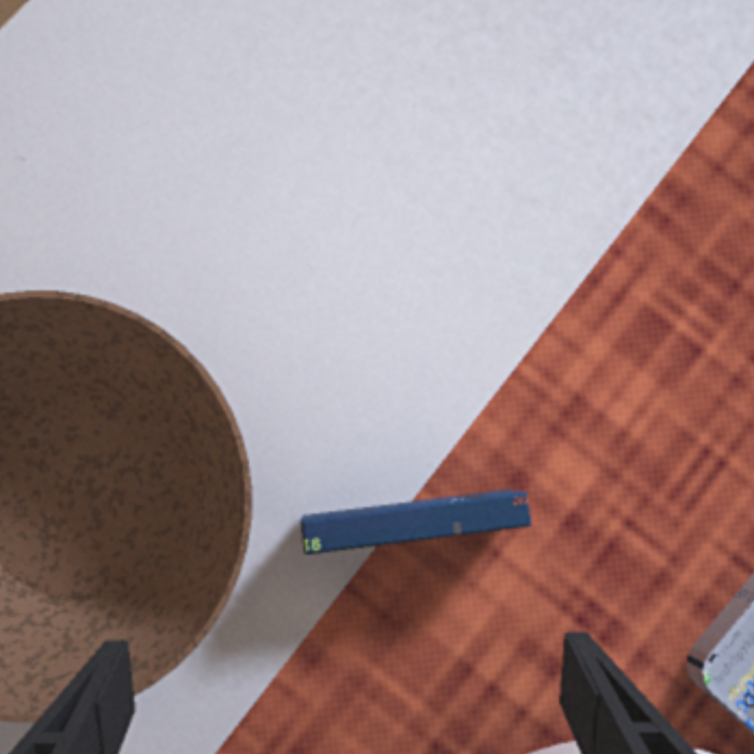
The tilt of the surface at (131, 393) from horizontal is 53 deg.
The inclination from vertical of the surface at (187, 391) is 30 deg.
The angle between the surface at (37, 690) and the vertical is 27 deg.
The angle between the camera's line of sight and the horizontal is 82 deg.
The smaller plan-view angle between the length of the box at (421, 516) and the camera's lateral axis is 7 deg.
